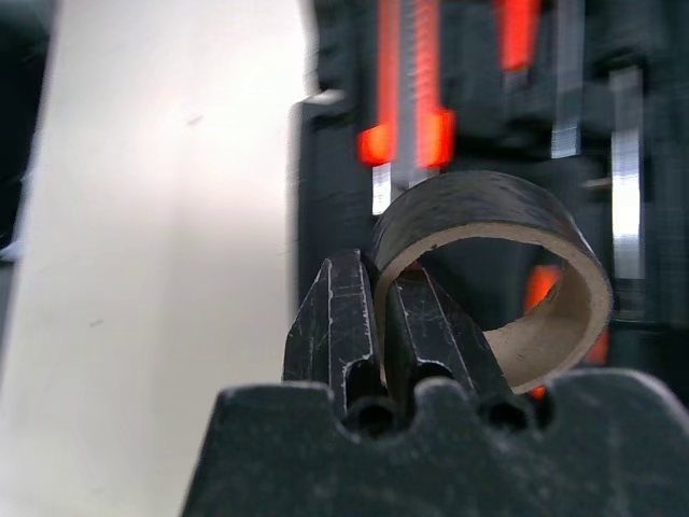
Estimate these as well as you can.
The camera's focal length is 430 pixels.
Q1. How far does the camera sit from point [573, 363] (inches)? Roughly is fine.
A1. 4 inches

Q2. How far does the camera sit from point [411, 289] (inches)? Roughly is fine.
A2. 3 inches

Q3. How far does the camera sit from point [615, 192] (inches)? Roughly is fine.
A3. 6 inches

